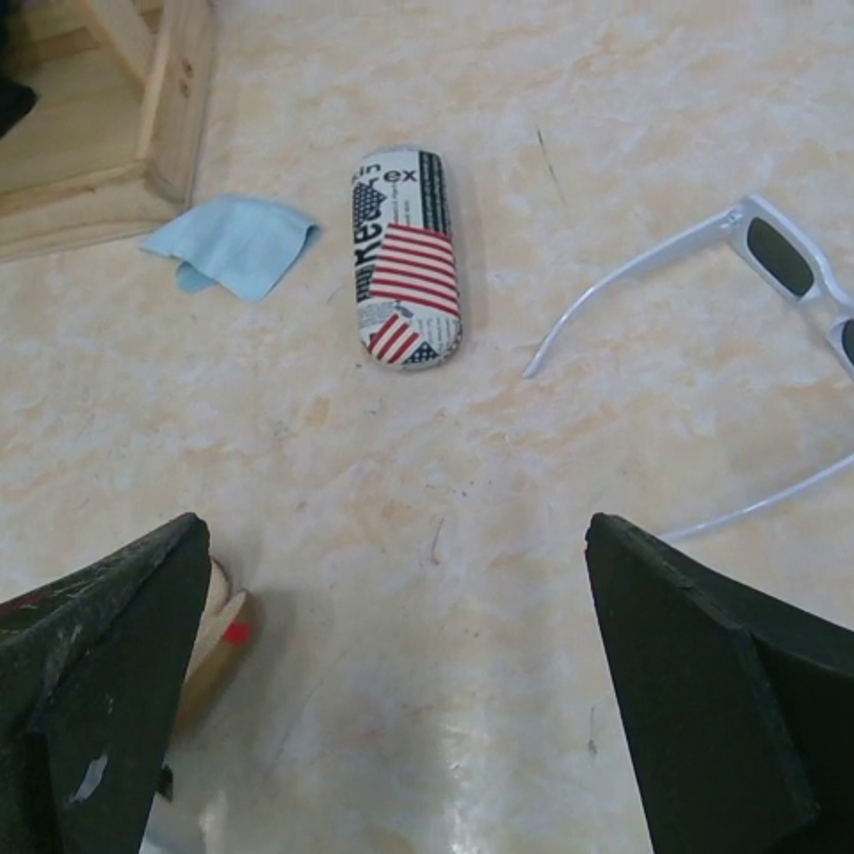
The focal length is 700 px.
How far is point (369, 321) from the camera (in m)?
0.405
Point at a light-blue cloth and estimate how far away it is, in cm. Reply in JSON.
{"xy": [235, 241], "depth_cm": 48.7}
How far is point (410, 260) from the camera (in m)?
0.412
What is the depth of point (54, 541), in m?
0.438
